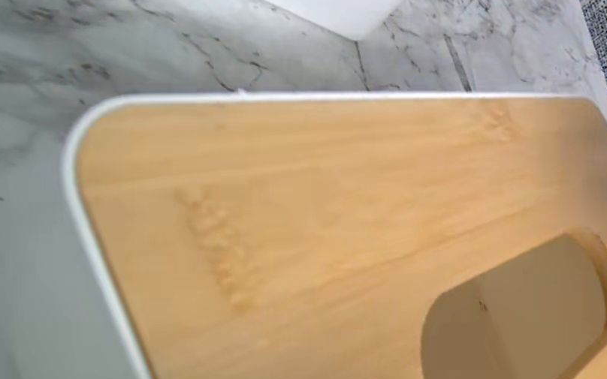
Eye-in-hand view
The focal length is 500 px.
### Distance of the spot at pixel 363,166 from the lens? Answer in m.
Around 0.105 metres.

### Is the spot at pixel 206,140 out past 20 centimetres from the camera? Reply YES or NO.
NO.

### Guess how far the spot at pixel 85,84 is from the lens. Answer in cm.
Around 18.9 centimetres.

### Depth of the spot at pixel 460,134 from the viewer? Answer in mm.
Around 128 millimetres.

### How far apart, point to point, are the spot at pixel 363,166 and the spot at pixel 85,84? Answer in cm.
Around 11.8 centimetres.

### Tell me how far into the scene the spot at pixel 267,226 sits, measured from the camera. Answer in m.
Around 0.088 metres.

